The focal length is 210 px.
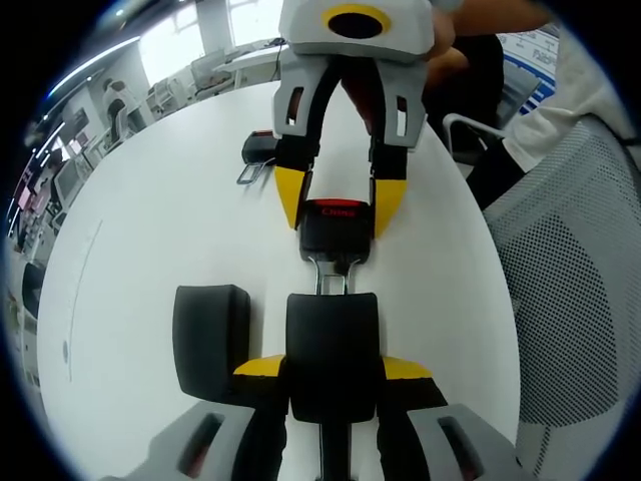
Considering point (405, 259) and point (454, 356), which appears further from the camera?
point (405, 259)

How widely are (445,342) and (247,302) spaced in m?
0.140

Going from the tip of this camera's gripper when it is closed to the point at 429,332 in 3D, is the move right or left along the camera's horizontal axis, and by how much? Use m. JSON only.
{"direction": "right", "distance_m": 0.066}

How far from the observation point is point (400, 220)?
0.566 feet

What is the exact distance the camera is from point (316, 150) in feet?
0.436

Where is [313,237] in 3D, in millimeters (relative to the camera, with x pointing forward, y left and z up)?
(139, 9, 13)

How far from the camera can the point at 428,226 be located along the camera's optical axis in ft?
0.556

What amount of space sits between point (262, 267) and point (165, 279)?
0.098 meters

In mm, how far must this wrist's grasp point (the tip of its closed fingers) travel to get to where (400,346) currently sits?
45

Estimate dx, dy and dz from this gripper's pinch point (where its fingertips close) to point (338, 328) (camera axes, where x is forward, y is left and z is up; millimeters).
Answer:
(-16, -1, 24)

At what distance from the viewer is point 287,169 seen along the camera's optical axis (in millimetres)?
132

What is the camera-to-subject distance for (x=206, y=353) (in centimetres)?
9.8

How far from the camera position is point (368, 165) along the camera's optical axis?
0.207 m

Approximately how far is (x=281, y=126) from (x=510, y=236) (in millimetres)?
219

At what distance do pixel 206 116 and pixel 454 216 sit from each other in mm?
462

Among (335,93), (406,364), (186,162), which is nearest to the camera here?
(406,364)

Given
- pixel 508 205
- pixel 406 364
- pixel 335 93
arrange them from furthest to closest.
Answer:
pixel 335 93 → pixel 508 205 → pixel 406 364

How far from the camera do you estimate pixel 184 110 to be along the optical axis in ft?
1.225

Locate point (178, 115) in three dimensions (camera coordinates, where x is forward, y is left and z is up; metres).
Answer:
(0.359, 0.390, 0.369)

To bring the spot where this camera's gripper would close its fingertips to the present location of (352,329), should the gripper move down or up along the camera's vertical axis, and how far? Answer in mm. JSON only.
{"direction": "up", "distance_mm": 23}

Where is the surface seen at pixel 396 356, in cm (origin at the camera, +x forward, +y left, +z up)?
(12.4, -4.4, -6.5)

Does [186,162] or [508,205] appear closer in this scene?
[508,205]

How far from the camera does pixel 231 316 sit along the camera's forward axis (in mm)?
114

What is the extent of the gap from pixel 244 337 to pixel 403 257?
0.127 m

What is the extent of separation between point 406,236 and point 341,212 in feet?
0.198

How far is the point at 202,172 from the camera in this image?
214 mm

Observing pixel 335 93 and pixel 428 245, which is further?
pixel 335 93
